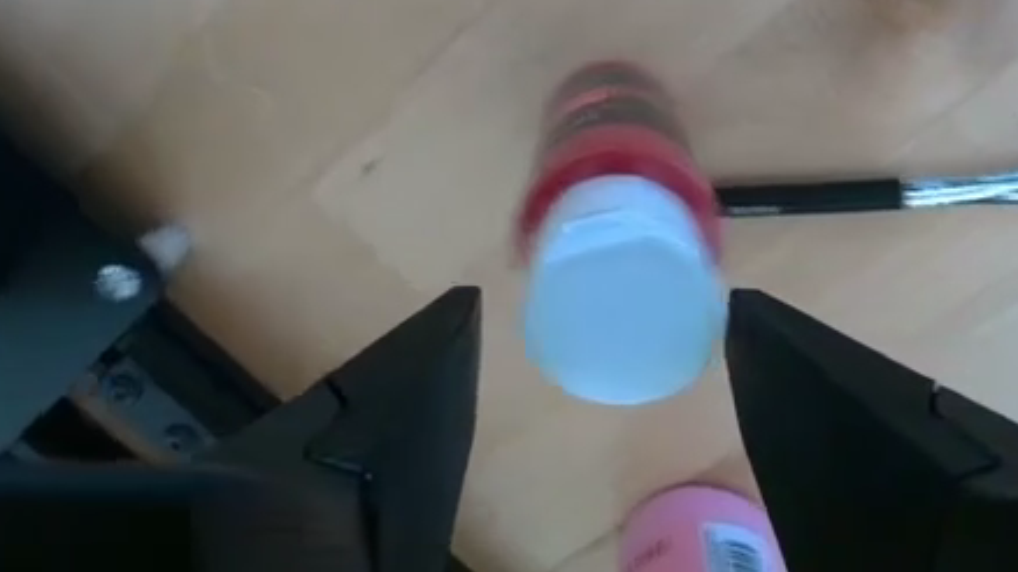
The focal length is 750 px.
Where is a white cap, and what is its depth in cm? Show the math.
Position in the image: (626, 294)
Endpoints: (625, 175), (625, 403)
Span in pixels = 403 - 175 = 228 px
Actual span ≈ 3.2 cm
Depth = focal length · actual span / span in pixels = 750 · 3.2 / 228 = 10.5 cm
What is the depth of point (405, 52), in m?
0.19
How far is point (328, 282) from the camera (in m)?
0.21
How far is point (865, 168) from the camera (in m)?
0.19
